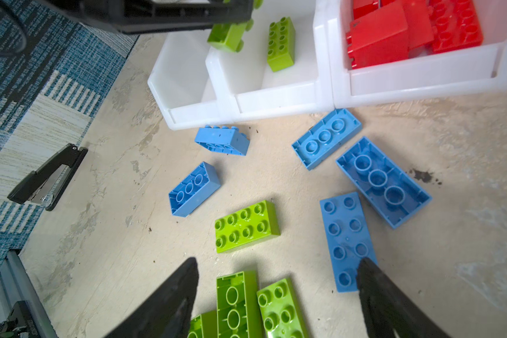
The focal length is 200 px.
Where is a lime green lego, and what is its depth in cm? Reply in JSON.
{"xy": [239, 320], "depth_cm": 16.7}
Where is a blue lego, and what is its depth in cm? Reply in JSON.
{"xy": [338, 126], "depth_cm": 19.8}
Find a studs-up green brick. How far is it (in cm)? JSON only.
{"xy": [244, 228], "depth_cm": 18.7}
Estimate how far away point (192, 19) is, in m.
0.112
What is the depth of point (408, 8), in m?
0.163
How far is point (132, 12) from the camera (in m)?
0.092
